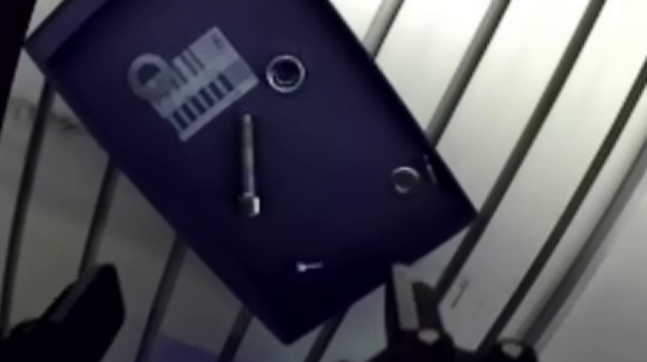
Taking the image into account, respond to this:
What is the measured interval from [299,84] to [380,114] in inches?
1.81

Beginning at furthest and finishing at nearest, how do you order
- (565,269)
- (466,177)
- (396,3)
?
(565,269), (466,177), (396,3)

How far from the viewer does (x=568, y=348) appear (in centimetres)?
32.3

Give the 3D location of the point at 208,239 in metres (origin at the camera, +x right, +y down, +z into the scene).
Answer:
(-0.061, 0.030, 0.287)

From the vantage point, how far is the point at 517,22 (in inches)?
10.49

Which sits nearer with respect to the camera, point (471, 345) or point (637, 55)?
point (637, 55)

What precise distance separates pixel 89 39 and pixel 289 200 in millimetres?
135

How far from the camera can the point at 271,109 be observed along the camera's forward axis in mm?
273

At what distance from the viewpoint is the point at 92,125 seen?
0.25 meters

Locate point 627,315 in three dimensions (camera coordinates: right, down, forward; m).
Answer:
(0.203, 0.087, 0.318)

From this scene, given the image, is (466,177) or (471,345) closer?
(466,177)

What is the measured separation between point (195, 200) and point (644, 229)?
267 millimetres

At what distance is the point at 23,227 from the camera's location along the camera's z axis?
29.9 centimetres

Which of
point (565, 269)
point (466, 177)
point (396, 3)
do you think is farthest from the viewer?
point (565, 269)

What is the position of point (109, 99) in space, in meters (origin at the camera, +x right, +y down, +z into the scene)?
(-0.110, -0.043, 0.267)

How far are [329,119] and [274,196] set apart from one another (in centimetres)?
4.9

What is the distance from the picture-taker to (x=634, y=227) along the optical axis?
0.975ft

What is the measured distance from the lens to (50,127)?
0.905ft

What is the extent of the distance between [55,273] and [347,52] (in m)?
0.21

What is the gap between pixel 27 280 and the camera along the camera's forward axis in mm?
305

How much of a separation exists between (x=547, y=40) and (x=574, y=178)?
0.08 metres

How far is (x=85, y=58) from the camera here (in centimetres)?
25.9

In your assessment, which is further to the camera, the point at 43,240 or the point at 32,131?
the point at 43,240
